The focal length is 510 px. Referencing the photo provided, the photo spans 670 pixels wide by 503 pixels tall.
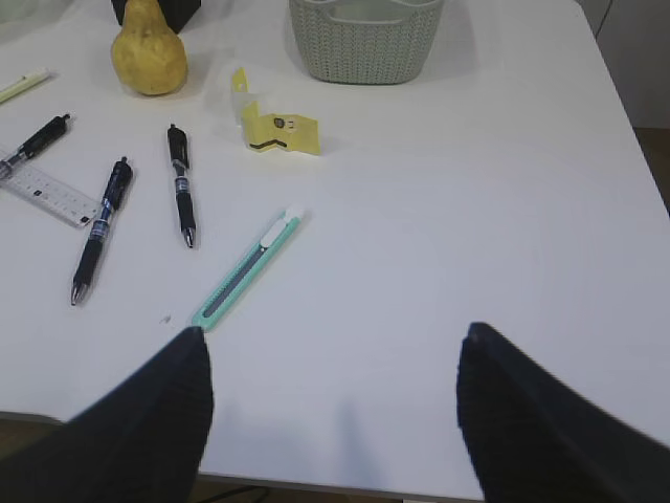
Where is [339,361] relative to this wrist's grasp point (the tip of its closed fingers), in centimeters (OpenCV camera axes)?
(0.3, 6.2, 22.7)

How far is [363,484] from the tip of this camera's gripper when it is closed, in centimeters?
21.9

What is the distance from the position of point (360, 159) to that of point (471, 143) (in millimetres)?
108

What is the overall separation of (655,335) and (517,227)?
123mm

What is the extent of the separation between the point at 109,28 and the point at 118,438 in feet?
2.047

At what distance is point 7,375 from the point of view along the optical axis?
339 millimetres

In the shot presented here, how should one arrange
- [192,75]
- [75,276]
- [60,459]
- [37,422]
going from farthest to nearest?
[192,75]
[75,276]
[37,422]
[60,459]

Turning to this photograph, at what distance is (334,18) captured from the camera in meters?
0.474

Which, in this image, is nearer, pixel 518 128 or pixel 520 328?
pixel 520 328

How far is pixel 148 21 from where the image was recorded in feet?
1.575

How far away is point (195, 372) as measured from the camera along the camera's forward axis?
10.5cm

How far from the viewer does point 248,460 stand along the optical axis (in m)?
0.309

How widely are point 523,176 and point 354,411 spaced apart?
26.2cm

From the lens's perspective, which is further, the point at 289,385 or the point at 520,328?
the point at 520,328

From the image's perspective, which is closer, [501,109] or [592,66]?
[501,109]

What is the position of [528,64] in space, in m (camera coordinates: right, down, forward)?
(0.208, -0.182, 0.563)

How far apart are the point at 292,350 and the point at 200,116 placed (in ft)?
0.872

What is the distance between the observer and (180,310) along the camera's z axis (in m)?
0.371

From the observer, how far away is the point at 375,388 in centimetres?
33.8

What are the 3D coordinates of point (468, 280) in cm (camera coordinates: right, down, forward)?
(10.0, 3.7, 39.1)

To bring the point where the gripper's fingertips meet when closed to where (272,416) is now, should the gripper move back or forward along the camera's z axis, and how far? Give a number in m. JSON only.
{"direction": "forward", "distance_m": 0.204}

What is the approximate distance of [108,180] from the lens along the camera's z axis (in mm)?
449

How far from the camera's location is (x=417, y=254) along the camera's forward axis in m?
0.405

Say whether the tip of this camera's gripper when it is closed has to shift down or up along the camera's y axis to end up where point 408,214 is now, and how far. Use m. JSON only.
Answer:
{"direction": "up", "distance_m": 0.040}

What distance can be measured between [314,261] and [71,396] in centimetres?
18.6

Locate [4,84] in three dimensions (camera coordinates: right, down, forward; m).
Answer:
(-0.340, -0.151, 0.530)

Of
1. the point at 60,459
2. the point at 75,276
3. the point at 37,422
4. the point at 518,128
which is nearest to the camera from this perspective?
the point at 60,459
